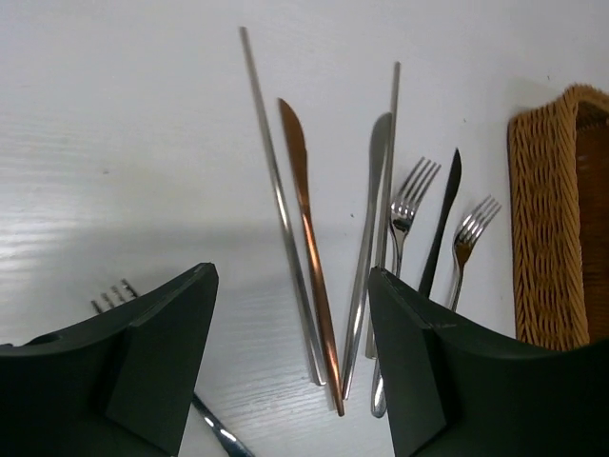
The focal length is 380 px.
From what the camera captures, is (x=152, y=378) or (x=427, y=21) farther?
(x=427, y=21)

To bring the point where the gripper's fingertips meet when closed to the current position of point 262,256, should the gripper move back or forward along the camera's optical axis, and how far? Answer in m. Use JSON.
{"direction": "forward", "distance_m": 0.080}

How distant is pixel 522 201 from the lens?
36.5 cm

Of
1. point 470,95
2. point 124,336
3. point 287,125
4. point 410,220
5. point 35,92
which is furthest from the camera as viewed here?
point 470,95

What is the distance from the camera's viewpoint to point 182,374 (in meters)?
0.112

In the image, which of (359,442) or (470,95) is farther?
(470,95)

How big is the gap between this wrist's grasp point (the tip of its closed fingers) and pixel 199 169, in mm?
99

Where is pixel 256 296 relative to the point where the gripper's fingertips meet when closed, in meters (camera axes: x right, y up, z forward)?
(-0.023, -0.022, 0.076)

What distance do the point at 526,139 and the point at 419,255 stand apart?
0.178 metres

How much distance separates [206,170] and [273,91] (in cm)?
7.2

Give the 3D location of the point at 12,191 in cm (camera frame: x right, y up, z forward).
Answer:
(-13.2, 1.8, 16.8)

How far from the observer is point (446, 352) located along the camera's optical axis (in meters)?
0.068

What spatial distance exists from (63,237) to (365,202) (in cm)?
19.1

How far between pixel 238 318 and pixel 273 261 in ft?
0.133

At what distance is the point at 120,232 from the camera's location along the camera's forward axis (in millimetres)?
190

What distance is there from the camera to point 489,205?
0.358 metres

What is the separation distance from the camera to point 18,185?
16.9cm

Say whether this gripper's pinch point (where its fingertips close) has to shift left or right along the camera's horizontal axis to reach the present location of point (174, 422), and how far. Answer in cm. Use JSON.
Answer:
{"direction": "left", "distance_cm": 3.1}

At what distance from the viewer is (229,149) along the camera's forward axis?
8.81 inches

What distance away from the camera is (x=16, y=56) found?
0.565 feet

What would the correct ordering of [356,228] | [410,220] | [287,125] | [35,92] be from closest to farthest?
1. [35,92]
2. [287,125]
3. [356,228]
4. [410,220]

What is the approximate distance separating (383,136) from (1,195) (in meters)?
0.241

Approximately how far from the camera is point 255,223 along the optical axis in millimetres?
229

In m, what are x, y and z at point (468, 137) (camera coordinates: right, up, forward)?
(0.154, 0.088, 0.349)

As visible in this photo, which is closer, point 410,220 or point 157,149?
point 157,149

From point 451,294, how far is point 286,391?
169 millimetres

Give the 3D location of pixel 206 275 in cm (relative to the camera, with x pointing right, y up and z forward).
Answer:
(-3.7, -1.6, 14.0)
